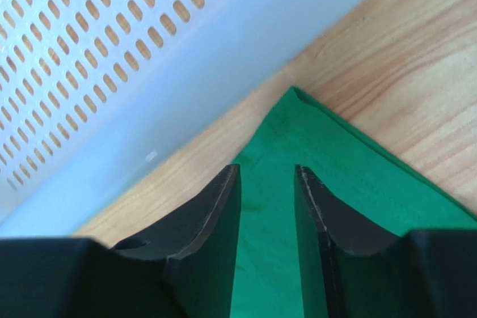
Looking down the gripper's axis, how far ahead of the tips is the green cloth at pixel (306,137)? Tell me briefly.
Looks like 1.0 in.
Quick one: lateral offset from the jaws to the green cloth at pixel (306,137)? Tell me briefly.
Probably 0.7 in right.
